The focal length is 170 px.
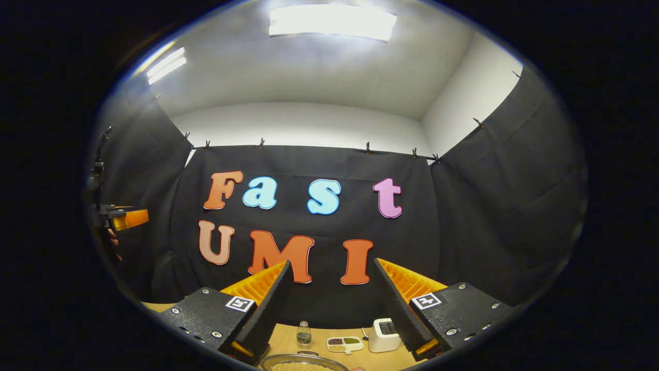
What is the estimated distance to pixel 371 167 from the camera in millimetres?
859

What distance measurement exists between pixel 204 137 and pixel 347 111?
1.749 meters

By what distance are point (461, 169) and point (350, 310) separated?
985 millimetres

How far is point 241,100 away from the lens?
1605mm

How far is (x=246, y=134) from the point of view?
58.99 inches

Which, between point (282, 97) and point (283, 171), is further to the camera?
point (282, 97)

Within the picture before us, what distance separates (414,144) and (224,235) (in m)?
2.096

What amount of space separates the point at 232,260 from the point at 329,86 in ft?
6.643

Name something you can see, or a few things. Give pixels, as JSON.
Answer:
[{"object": "metal pot", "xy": [304, 359]}, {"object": "small glass bottle", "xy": [304, 333]}]

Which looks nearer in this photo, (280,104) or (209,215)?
(209,215)

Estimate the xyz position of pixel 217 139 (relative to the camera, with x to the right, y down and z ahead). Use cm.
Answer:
(-125.5, -62.3, 142.5)

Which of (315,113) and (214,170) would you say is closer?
(214,170)

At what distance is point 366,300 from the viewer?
0.590 m

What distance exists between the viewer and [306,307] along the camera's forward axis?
0.552m

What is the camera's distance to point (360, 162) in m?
0.872

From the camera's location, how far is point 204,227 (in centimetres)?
62.4

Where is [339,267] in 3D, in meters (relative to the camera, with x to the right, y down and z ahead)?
(0.041, 0.387, 0.646)

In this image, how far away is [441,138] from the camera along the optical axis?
151.8 centimetres
